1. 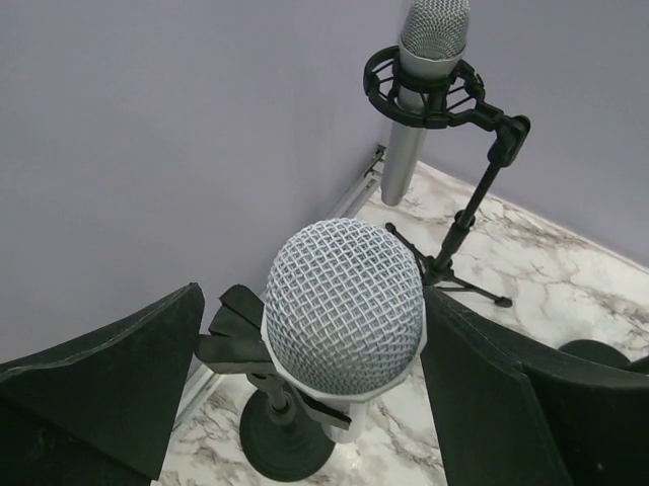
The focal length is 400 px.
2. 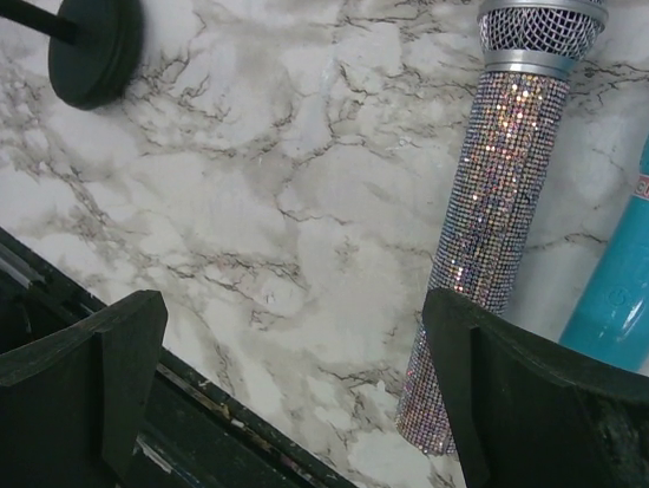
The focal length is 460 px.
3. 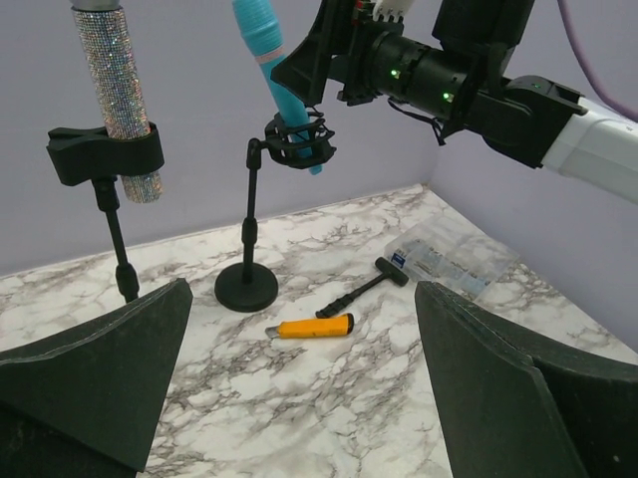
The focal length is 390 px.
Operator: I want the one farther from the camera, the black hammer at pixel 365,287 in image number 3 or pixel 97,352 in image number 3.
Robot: the black hammer at pixel 365,287 in image number 3
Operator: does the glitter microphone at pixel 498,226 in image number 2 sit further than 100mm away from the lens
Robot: yes
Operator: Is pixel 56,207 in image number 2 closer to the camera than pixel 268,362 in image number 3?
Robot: yes
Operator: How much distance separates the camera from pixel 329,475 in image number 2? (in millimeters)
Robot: approximately 314mm
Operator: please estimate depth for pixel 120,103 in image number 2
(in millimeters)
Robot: approximately 379mm
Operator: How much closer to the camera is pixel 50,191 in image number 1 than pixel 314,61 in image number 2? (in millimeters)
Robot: 64mm
